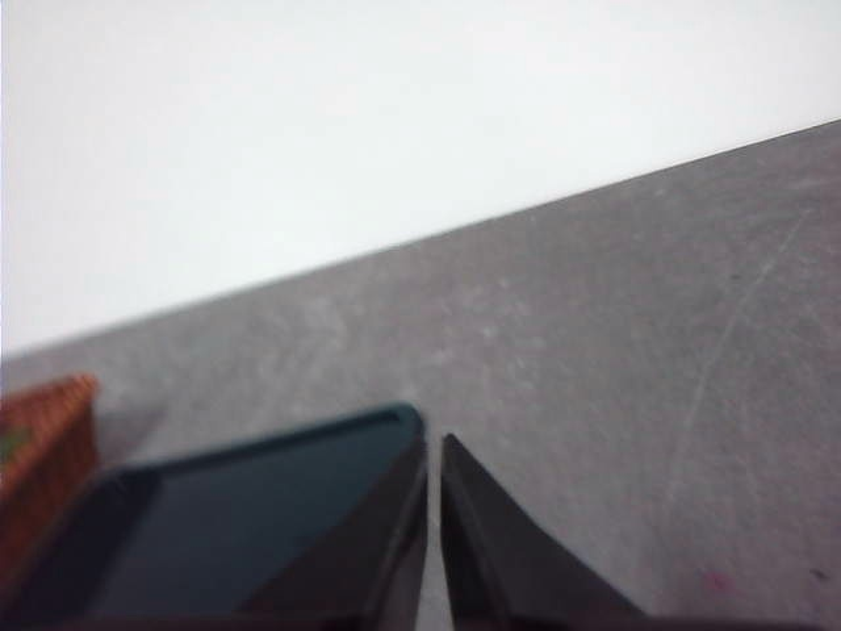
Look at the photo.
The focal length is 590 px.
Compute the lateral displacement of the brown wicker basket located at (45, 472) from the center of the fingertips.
left by 10.9 inches
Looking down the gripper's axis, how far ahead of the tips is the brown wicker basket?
roughly 9.9 inches
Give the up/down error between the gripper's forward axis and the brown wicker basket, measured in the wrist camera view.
down by 7.4 inches
